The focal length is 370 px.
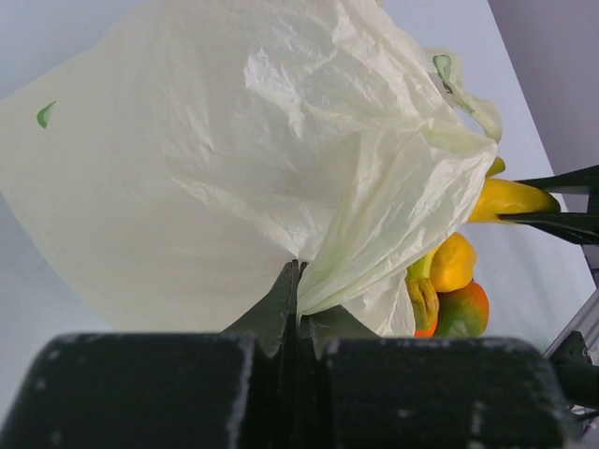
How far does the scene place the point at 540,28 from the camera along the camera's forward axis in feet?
2.183

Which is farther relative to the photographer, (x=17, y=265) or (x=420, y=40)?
(x=420, y=40)

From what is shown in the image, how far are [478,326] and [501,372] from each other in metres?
0.437

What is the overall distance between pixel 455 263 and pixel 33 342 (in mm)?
386

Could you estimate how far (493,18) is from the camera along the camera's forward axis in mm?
664

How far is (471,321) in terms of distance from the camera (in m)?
0.412

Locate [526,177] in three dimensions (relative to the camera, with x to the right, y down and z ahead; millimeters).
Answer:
(393, -83, 628)

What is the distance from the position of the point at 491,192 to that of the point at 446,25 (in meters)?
0.395

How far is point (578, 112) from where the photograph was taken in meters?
0.667

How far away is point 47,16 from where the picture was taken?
0.303 metres

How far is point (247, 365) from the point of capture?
0.037m

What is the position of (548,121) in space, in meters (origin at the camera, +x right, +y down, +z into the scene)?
(0.487, -0.202, 0.706)

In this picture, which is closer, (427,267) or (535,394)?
(535,394)

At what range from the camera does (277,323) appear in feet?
0.286

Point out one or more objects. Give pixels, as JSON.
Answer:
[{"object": "bag", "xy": [234, 159]}]

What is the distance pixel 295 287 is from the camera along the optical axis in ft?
0.382

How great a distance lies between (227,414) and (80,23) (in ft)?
1.261

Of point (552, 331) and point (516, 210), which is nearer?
point (516, 210)
